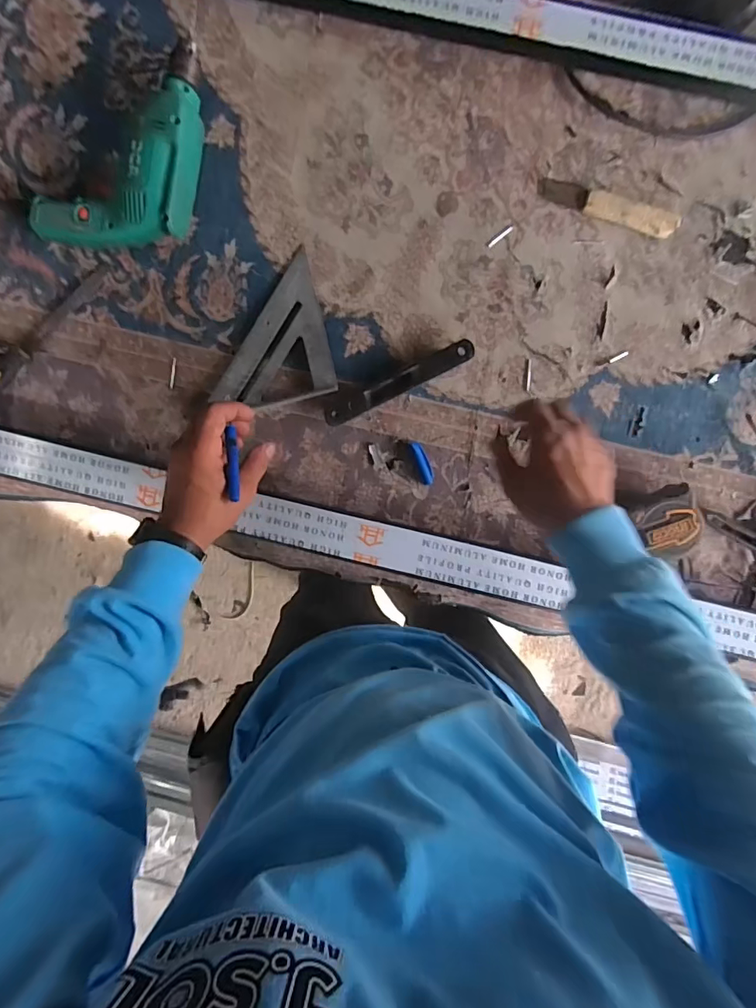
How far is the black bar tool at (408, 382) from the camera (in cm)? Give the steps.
Opposite edges: (324, 415), (474, 345)
Physical size across the line of sight ≈ 19.9 cm
Size in pixels = √((474 - 324)² + (415 - 345)²) = 166 px
Focal length ≈ 490 px
Depth = focal length × physical size / size in pixels = 490 × 19.9 / 166 = 58.7 cm
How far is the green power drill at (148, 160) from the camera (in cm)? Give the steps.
Opposite edges: (196, 50), (30, 228)
Physical size across the line of sight ≈ 28.2 cm
Size in pixels = √((196 - 30)² + (228 - 50)²) = 243 px
Depth = focal length × physical size / size in pixels = 490 × 28.2 / 243 = 56.9 cm
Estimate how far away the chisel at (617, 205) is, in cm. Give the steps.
Opposite edges: (537, 185), (676, 230)
Physical size across the line of sight ≈ 17.2 cm
Size in pixels = √((676 - 537)² + (230 - 185)²) = 146 px
Depth = focal length × physical size / size in pixels = 490 × 17.2 / 146 = 57.7 cm
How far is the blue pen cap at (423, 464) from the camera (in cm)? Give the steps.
Opposite edges: (413, 442), (429, 486)
Physical size across the line of sight ≈ 5.7 cm
Size in pixels = √((429 - 413)² + (486 - 442)²) = 47 px
Depth = focal length × physical size / size in pixels = 490 × 5.7 / 47 = 59.4 cm
